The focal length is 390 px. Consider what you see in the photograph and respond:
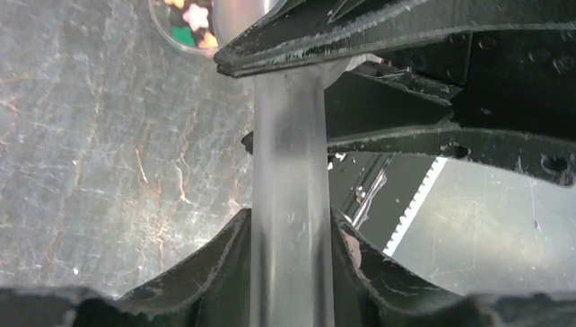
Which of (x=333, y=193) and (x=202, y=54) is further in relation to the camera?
(x=333, y=193)

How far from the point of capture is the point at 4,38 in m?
0.342

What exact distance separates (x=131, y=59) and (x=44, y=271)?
0.713 feet

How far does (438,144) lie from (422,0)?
0.056 m

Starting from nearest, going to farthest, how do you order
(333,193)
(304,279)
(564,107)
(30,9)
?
(304,279) < (564,107) < (30,9) < (333,193)

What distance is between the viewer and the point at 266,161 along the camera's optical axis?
0.116 metres

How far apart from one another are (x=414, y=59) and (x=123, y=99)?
0.965 ft

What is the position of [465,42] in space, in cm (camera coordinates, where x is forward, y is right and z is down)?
(14.6, 6.7, -4.6)

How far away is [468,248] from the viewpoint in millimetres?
489

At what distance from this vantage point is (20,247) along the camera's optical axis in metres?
0.361

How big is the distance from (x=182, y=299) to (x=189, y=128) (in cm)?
33.7

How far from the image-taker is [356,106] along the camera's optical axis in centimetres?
15.9

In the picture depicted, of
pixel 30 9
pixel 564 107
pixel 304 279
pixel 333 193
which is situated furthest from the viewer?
pixel 333 193

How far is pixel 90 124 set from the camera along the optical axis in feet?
1.201

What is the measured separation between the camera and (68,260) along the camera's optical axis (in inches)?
14.67

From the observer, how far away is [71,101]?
0.360 meters

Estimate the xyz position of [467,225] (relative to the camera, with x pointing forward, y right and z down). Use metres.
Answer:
(0.486, 0.228, 0.078)

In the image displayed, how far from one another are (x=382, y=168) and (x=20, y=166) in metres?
0.365

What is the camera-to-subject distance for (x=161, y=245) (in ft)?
1.291

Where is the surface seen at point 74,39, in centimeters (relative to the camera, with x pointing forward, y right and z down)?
(35.6, -19.4, -11.3)

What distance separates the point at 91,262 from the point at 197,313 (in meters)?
0.375

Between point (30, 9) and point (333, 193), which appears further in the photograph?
point (333, 193)

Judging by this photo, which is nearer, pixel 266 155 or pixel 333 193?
pixel 266 155
